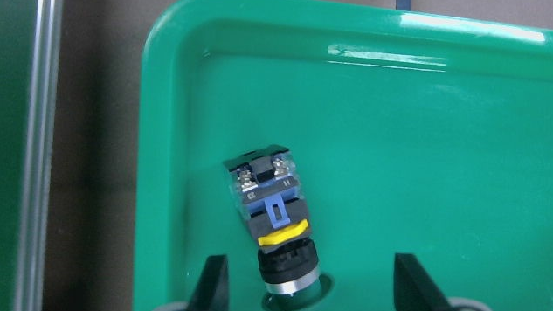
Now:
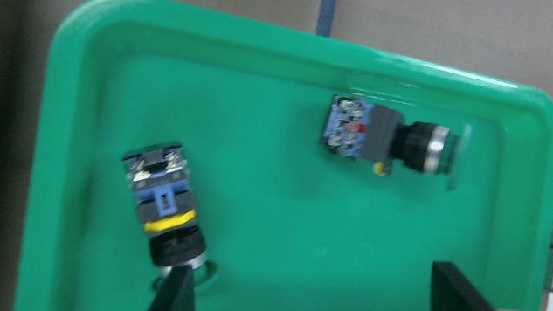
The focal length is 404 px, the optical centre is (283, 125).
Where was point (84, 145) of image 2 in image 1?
[181, 159]
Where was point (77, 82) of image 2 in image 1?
[172, 92]
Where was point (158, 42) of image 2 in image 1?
[243, 41]
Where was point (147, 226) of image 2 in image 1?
[261, 241]
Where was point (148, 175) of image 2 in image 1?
[257, 184]
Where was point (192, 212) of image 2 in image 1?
[306, 222]
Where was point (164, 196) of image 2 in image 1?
[275, 206]
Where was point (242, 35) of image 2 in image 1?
[334, 21]
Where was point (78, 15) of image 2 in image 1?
[165, 20]
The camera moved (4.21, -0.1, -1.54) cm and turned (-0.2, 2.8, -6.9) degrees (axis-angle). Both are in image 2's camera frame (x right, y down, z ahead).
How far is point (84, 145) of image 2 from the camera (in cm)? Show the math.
Same point in image 1: (181, 159)
Lens distortion: small
With the camera's turn undone = (181, 159) rotated by (0.2, -2.8, 6.9) degrees = (156, 144)
Parallax in x = 156 - 84 = 72 px
Pixels from centre = 156 - 283 = -127 px
Depth = (focal length * move right - pixels from centre * move ahead) / parallax = (404 * 4.21 - (-127) * (-1.54)) / 72 = (1700.84 - 195.58) / 72 = 1505.26 / 72 = 20.9 cm
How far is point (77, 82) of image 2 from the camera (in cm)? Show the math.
Same point in image 1: (172, 92)
Lens distortion: small
With the camera's turn undone = (172, 92) rotated by (0.2, -2.8, 6.9) degrees = (155, 76)
Parallax in x = 155 - 77 = 78 px
Pixels from centre = 155 - 283 = -128 px
Depth = (focal length * move right - pixels from centre * move ahead) / parallax = (404 * 4.21 - (-128) * (-1.54)) / 78 = (1700.84 - 197.12) / 78 = 1503.72 / 78 = 19.3 cm
